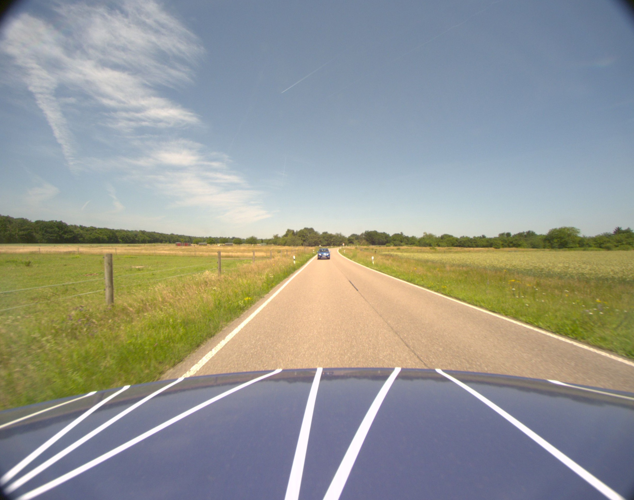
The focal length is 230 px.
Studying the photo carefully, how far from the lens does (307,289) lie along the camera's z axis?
9648 millimetres

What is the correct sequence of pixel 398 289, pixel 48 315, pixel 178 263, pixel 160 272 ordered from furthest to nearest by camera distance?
1. pixel 178 263
2. pixel 160 272
3. pixel 398 289
4. pixel 48 315

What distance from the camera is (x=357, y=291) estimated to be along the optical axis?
29.6 feet

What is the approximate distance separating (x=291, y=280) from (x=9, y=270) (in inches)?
739

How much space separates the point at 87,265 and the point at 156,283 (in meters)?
14.4

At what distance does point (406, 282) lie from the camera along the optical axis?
1161cm

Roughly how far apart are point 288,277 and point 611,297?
12.6m

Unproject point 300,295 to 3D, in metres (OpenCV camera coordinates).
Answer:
(-0.59, 1.63, 8.23)

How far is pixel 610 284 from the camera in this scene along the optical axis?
8.51 m

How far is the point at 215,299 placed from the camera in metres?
6.68

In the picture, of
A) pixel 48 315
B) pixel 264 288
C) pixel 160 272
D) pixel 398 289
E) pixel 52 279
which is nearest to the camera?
pixel 48 315

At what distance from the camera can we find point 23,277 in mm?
11993

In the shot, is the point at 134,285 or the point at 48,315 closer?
the point at 48,315

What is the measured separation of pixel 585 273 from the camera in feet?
33.9

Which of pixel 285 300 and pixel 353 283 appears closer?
pixel 285 300

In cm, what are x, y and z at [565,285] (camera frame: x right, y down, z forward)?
(1024, 148, 933)

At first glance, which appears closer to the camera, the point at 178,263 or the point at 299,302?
the point at 299,302

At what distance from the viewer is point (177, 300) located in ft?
21.1

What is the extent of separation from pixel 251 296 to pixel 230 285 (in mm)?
2075

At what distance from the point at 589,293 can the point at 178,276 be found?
18.0 metres

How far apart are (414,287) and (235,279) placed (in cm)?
808

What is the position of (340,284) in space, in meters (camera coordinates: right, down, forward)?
(1.10, 1.62, 10.63)

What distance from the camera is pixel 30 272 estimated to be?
14271mm
